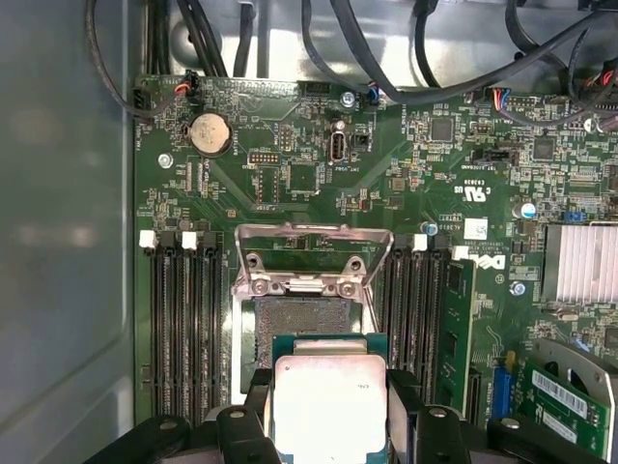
Roughly how much farther back than the cpu at (x=328, y=401) is the open motherboard socket at (x=301, y=318)? -> Approx. 0.063 metres.
So how far away from us is the heatsink at (x=580, y=263) in this picture? -> Approx. 0.207 metres.
Compare the depth of the point at (x=536, y=147) and the point at (x=110, y=140); which is closer to the camera? -> The point at (x=110, y=140).
